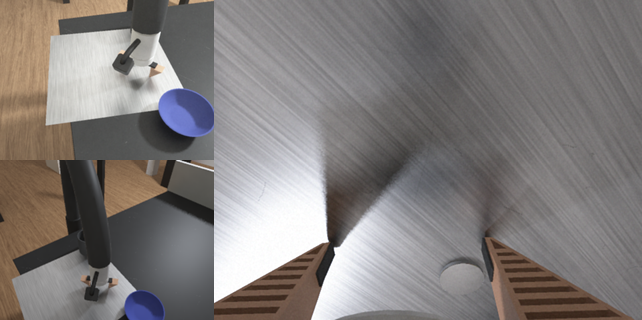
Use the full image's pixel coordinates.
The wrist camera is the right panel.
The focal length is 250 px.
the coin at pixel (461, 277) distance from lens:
0.123 m.
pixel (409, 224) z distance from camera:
0.111 m.
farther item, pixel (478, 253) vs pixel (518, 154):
Pixel (478, 253).
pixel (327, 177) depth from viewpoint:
0.100 m.
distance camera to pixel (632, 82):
0.086 m.
